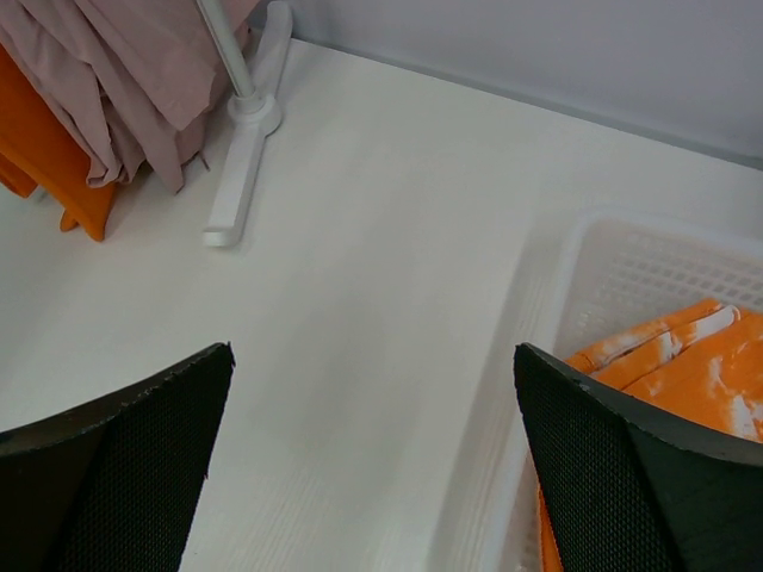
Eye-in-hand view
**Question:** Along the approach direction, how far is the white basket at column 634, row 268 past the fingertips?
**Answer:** 18 cm

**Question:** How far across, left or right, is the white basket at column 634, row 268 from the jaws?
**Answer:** 22 cm right

